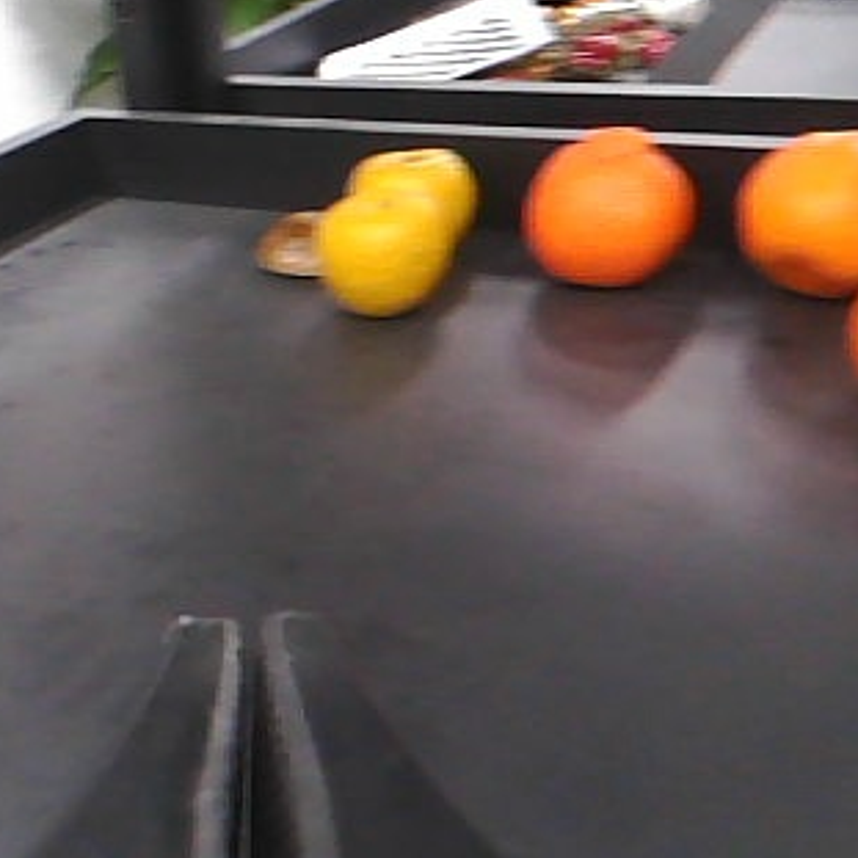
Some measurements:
Teleop here, how wide is the yellow fruit located at (384, 241) so I can set the jaws? 8.5 cm.
Estimate the distance from the camera to the yellow fruit located at (384, 241). 83.8 cm.
